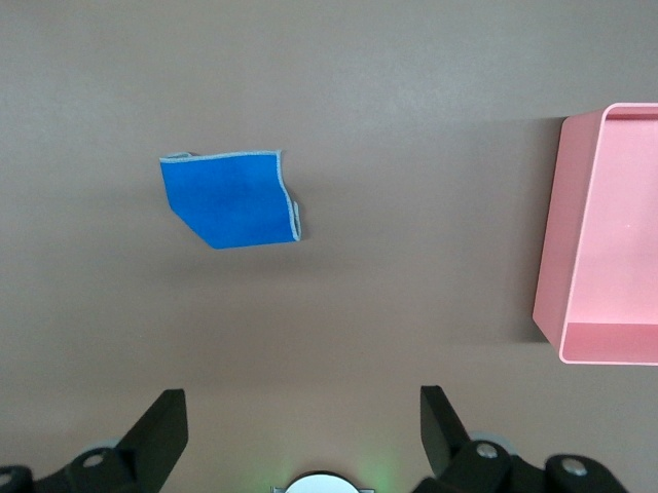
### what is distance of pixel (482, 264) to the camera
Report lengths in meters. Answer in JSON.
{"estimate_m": 0.583}

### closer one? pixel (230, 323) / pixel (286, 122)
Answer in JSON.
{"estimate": "pixel (286, 122)"}

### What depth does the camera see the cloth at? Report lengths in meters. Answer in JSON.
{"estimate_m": 0.558}

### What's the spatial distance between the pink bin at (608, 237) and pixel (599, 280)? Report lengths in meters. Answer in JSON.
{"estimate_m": 0.066}

